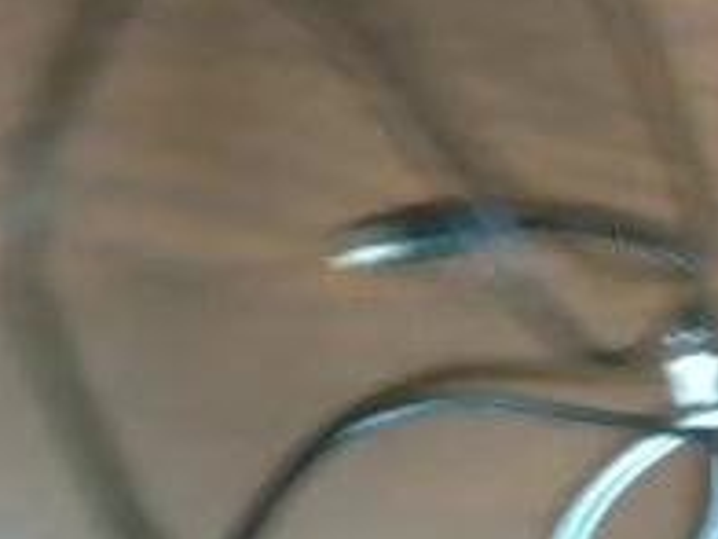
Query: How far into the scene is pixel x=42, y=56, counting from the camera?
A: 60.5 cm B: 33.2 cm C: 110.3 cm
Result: B
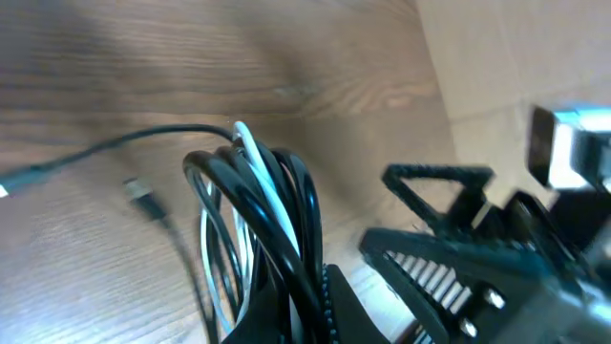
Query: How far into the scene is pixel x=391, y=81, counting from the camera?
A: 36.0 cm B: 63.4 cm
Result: B
